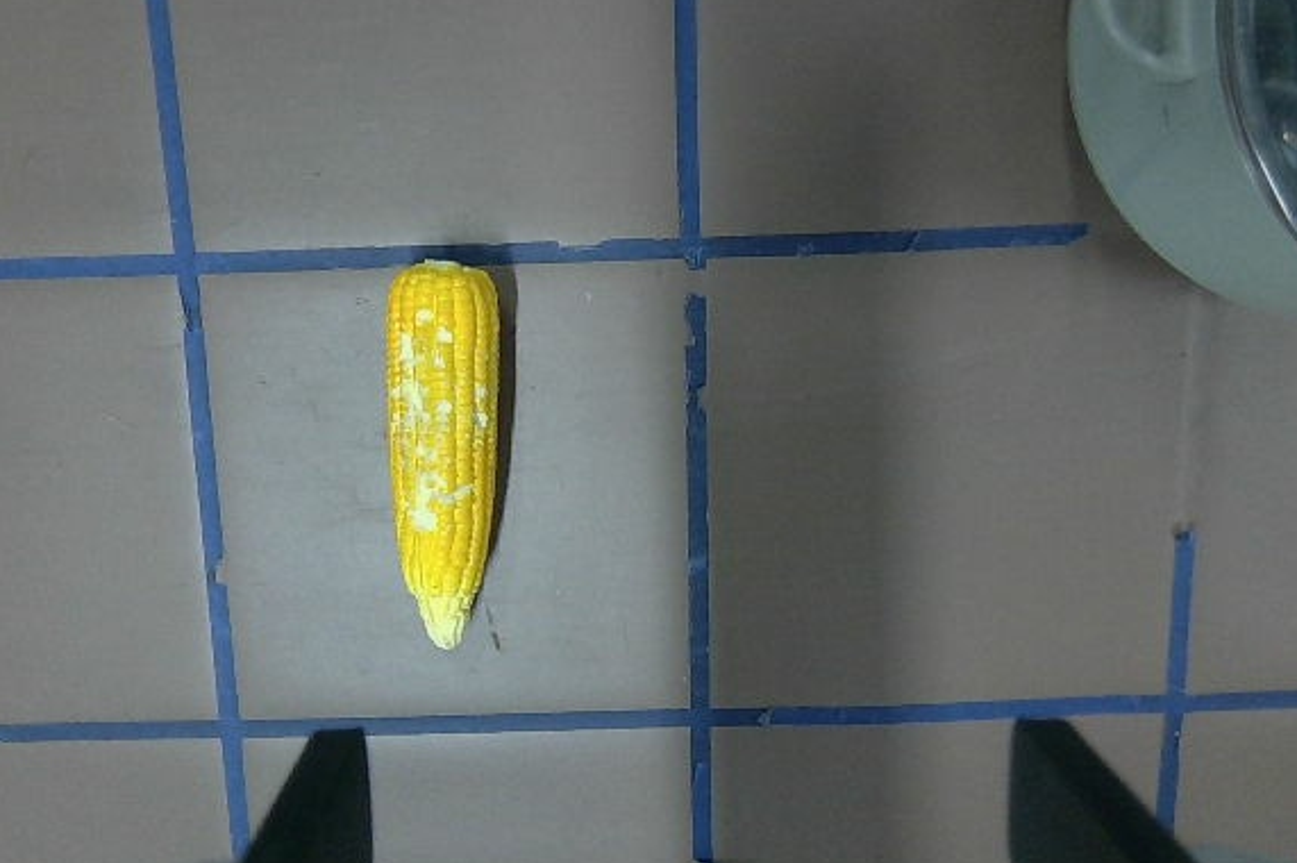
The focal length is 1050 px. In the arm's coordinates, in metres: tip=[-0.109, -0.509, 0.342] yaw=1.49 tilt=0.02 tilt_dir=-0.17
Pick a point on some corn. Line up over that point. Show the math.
Corn: at (446, 448)
Spot straight below the gripper: (631, 396)
Error right in the image ≈ -0.083 m
Error up in the image ≈ -0.015 m
Image right, in the arm's axes = (cos(yaw), sin(yaw)) = (cos(1.49), sin(1.49)) = (0.081, 0.997)
Image up, in the arm's axes = (-sin(yaw), cos(yaw)) = (-0.997, 0.081)
Move = error right · image right + error up · image up = -0.083 · (0.081, 0.997) + (-0.015) · (-0.997, 0.081) = (0.008, -0.084) m
Goal = tip + move = (-0.109, -0.509) + (0.008, -0.084) = (-0.101, -0.593) m
Distance to move = √(0.008² + (-0.084)²) = 0.084 m
Lined up to begin with (within 0.02 m)? 0.084 ≥ 0.02, so no
